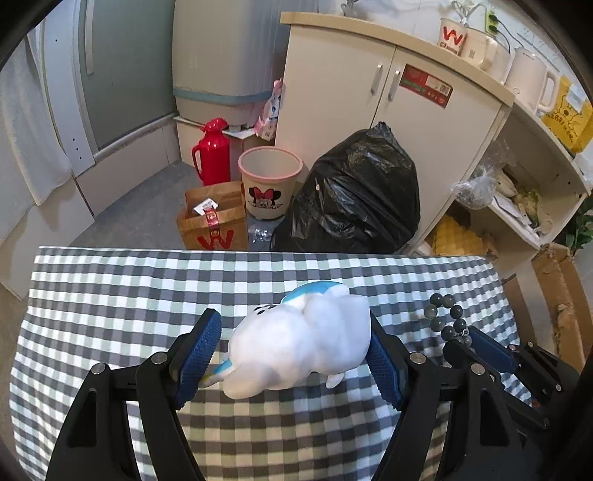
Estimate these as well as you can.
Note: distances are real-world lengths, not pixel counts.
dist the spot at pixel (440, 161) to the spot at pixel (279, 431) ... 74.5 centimetres
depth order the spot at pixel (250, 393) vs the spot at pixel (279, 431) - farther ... The spot at pixel (279, 431)
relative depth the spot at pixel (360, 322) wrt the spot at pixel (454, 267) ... -12.6 centimetres
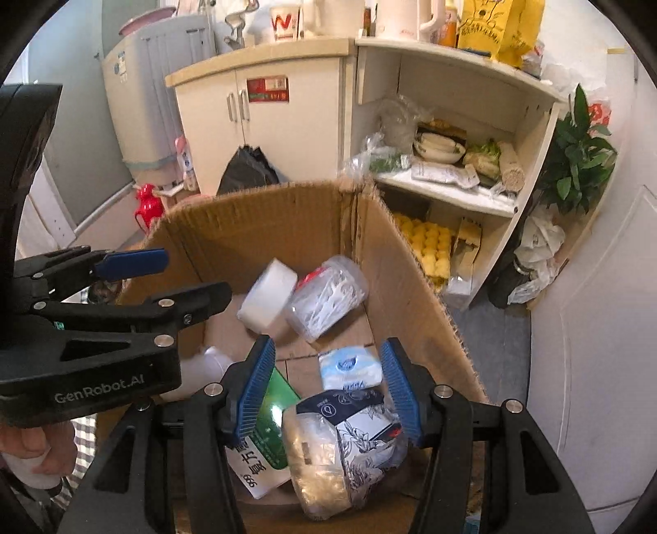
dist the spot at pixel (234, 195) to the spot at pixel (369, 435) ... 23.2 centimetres
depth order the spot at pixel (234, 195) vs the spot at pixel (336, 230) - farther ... The spot at pixel (336, 230)
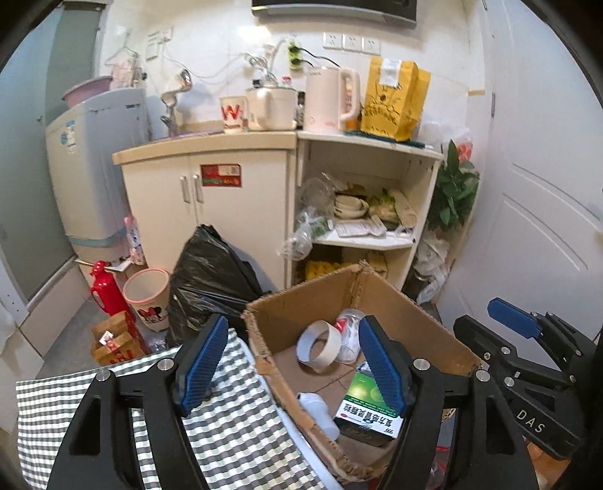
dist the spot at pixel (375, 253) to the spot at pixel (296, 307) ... 95.8 centimetres
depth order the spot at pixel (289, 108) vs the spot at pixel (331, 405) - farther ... The spot at pixel (289, 108)
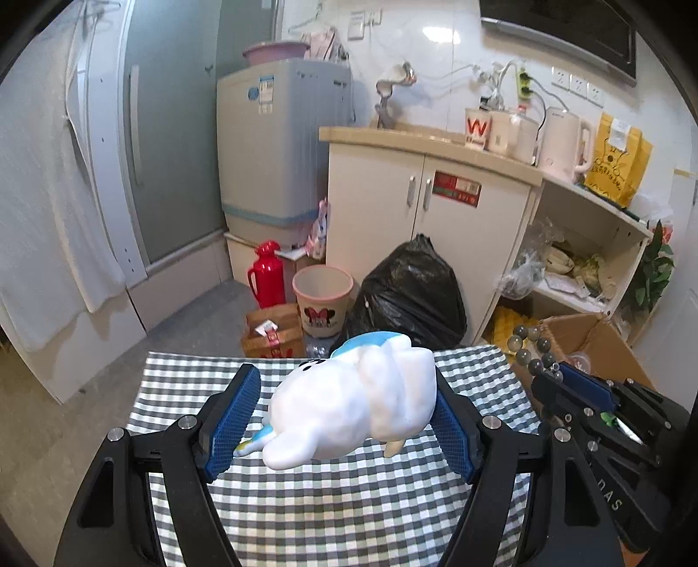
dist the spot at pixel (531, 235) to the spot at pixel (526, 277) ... 21.5 centimetres
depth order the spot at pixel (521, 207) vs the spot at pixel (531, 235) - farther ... The spot at pixel (531, 235)
